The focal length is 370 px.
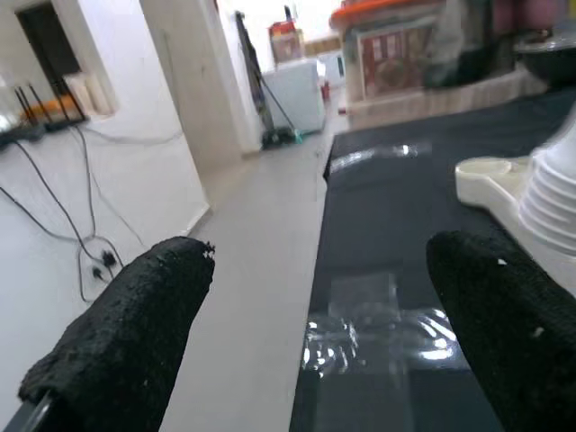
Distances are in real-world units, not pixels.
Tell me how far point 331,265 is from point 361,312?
0.263 feet

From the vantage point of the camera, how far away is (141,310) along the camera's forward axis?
0.066 meters

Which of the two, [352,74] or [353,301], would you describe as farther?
[352,74]

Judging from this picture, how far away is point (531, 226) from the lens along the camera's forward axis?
0.876ft

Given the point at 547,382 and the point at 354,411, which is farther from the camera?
the point at 354,411

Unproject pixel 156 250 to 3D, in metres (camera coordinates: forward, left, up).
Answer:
(0.084, 0.031, -0.008)

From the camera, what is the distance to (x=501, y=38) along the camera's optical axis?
1019 millimetres

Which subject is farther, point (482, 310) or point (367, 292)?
point (367, 292)

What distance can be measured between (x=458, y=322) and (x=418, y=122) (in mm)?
779

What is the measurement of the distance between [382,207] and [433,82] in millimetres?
781

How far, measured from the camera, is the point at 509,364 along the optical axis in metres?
0.068

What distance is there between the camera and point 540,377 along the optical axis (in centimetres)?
6.1

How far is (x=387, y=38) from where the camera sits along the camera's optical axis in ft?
3.432

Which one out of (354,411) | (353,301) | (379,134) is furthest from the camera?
(379,134)

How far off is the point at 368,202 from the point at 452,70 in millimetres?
784

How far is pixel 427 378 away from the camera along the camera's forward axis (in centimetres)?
22.4

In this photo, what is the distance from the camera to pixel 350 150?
28.00 inches

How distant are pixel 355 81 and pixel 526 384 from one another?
1169mm

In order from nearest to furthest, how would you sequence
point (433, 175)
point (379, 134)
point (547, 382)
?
point (547, 382) → point (433, 175) → point (379, 134)

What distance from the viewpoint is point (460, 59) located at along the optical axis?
103.2cm

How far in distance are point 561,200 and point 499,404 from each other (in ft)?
0.700

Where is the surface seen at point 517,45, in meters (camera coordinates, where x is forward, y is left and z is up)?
(0.846, -0.525, 0.401)

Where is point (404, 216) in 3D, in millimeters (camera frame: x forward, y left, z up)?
(420, -129, 1)
